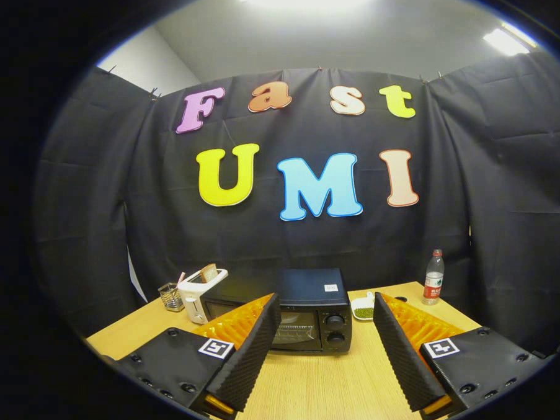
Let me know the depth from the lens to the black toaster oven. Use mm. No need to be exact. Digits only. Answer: 333
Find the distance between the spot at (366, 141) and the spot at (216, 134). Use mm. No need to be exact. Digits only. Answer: 759
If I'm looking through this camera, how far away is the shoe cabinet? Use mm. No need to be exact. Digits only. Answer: not in the image
